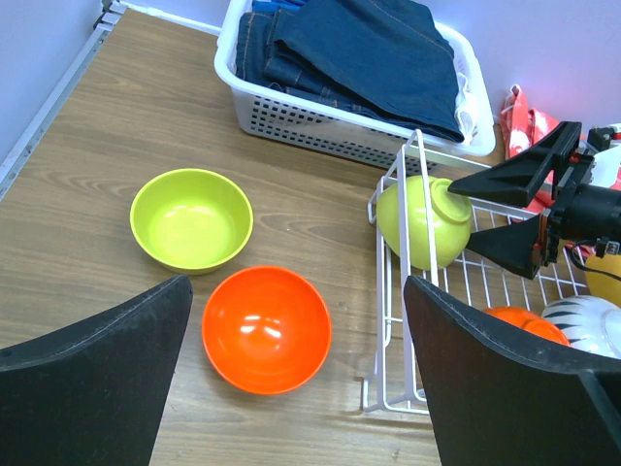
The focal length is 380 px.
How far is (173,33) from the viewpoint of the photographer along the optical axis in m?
0.557

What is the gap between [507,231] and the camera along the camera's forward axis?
0.425 meters

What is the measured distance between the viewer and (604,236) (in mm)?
332

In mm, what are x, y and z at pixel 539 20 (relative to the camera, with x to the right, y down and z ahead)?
(336, -321, 556)

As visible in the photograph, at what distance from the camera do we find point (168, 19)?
588mm

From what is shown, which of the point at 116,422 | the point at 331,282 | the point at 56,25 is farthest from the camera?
the point at 56,25

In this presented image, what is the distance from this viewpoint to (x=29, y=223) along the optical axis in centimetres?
36.8

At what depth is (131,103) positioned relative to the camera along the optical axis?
474 millimetres

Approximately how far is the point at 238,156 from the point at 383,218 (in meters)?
0.202

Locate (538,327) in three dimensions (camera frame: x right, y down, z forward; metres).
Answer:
(0.209, 0.083, 0.349)

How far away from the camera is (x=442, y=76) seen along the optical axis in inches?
19.36

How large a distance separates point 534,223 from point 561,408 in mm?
418

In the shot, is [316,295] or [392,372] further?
[392,372]

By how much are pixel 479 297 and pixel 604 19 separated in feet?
1.484

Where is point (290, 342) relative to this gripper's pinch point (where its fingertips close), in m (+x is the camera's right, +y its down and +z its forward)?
(-0.015, 0.079, 0.205)

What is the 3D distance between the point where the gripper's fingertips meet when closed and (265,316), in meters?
0.222

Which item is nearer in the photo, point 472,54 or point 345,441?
point 345,441

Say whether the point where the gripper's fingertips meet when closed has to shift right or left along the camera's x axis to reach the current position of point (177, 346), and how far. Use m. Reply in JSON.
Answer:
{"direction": "left", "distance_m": 0.042}

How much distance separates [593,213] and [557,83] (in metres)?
0.422

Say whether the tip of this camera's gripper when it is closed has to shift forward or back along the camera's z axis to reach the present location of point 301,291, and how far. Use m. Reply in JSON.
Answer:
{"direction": "forward", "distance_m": 0.210}

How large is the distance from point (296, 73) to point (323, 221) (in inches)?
6.97

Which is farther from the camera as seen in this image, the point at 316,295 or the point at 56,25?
the point at 56,25

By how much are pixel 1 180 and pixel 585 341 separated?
0.616 meters

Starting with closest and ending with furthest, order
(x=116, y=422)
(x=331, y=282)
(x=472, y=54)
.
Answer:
1. (x=116, y=422)
2. (x=331, y=282)
3. (x=472, y=54)

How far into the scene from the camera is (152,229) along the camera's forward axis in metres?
0.376

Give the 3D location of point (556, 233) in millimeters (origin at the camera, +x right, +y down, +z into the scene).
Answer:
(226, -4, 349)

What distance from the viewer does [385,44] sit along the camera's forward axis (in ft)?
1.648
